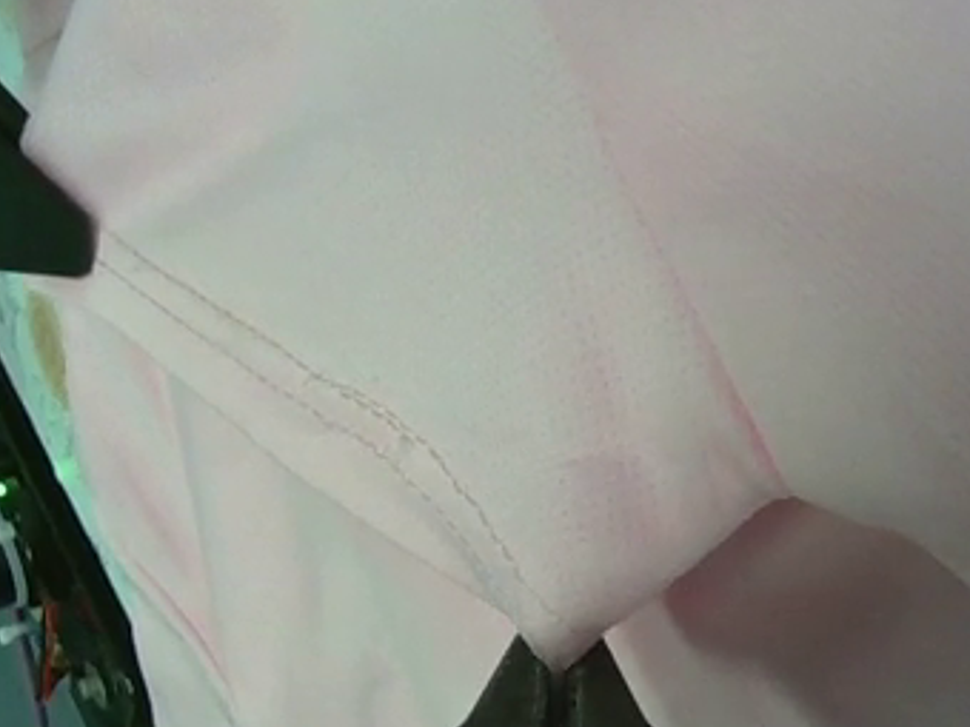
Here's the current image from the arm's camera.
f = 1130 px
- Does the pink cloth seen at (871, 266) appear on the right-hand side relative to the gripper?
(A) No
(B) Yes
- B
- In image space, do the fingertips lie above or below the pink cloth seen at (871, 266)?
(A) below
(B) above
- A
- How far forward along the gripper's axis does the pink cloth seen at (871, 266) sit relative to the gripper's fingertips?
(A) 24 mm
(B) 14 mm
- B
